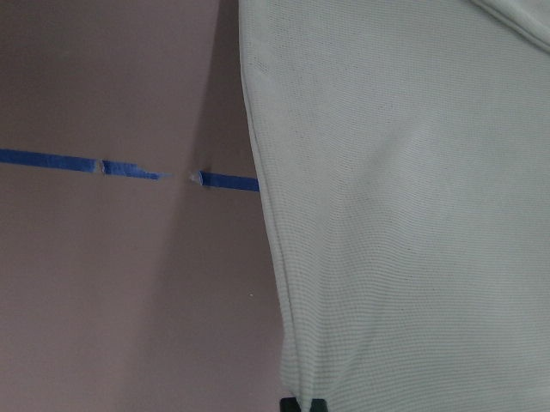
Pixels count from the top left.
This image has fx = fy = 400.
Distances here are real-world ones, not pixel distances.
the point at column 512, row 84 to the point at column 52, row 189 dist: 14.0 inches
depth reading for the point at column 419, row 75: 11.9 inches
camera depth of the point at column 512, row 84: 12.8 inches
the point at column 229, row 253 range from camera: 11.1 inches
distance from camera to the point at column 52, row 189: 10.1 inches
direct distance the point at column 419, row 75–the point at column 229, row 253: 7.7 inches
range to the point at column 37, row 291: 10.1 inches
